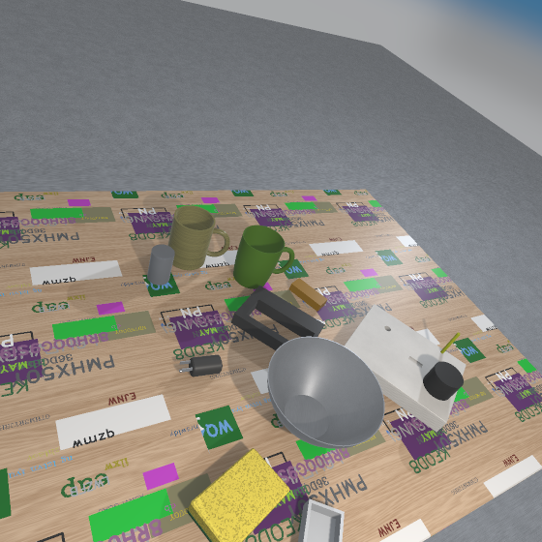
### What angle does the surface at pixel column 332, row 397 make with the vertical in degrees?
~39 deg

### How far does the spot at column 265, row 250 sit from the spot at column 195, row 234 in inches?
~6.1 inches

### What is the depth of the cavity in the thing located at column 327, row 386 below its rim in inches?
~3.2 inches

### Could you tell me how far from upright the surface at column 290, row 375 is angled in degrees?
~36 deg

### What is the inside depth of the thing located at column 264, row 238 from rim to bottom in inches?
~3.8 inches

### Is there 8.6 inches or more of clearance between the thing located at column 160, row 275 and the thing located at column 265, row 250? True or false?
false

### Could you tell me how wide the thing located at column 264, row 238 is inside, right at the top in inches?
~3.1 inches

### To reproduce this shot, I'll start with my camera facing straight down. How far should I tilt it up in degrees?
~51 deg

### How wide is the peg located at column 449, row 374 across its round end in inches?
~2.0 inches

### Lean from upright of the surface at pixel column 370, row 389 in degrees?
~23 deg

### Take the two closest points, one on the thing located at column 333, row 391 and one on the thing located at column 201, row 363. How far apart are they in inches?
~3.2 inches

